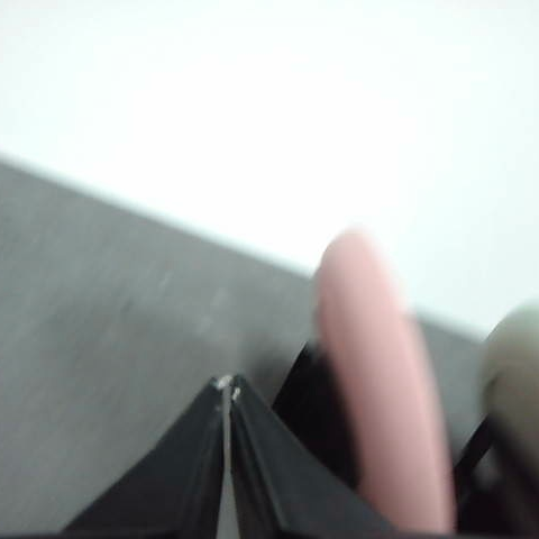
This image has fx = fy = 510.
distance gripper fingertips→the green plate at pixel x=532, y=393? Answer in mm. 269
